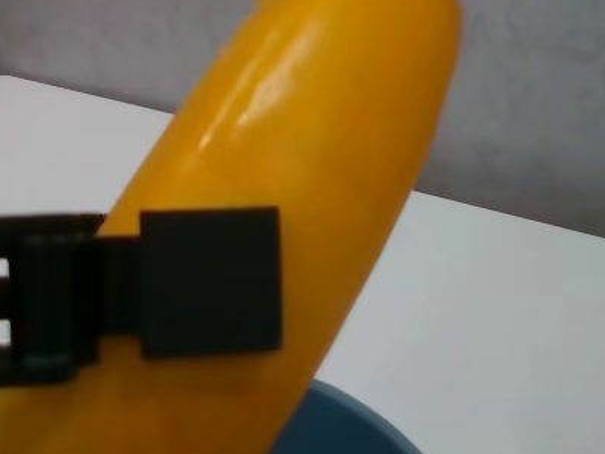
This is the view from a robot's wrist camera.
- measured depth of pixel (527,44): 57 centimetres
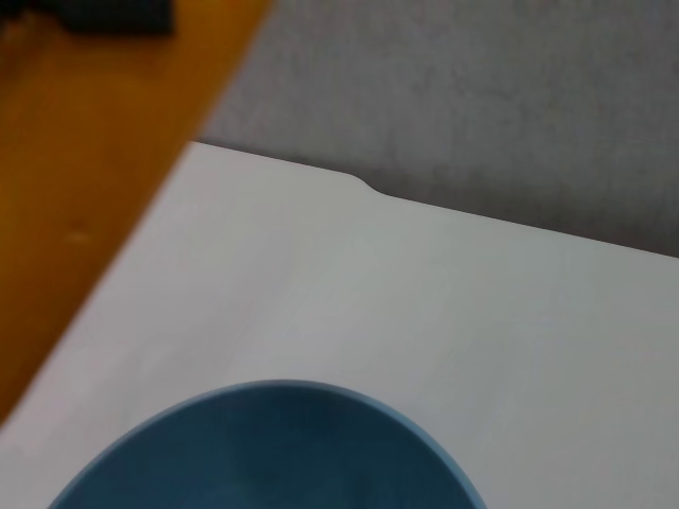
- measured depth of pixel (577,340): 43 centimetres
